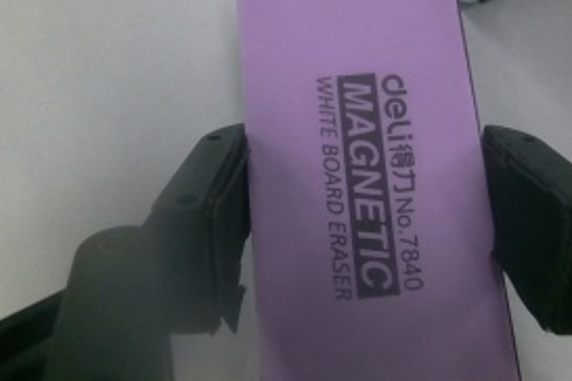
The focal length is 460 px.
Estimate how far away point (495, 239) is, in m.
0.081
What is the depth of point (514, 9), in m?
0.131
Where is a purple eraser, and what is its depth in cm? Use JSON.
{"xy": [382, 298], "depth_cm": 7.8}
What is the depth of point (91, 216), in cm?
12.0
